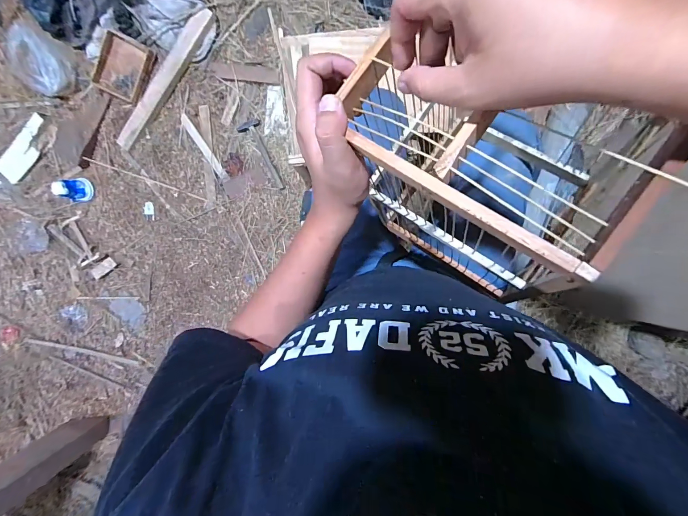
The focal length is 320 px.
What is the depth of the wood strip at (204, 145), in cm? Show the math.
Endpoints: (181, 115), (226, 180)
Actual size ≈ 23.8 cm
Apparent size = sqrt((226 - 181)^2 + (180 - 115)^2) = 79 px
Depth = focal length * actual size / apparent size = 320 * 23.8 / 79 = 96.4 cm
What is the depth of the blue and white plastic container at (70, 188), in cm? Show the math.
Endpoints: (50, 190), (94, 190)
Actual size ≈ 13.1 cm
Apparent size = 94 - 50 = 44 px
Depth = focal length * actual size / apparent size = 320 * 13.1 / 44 = 95.3 cm
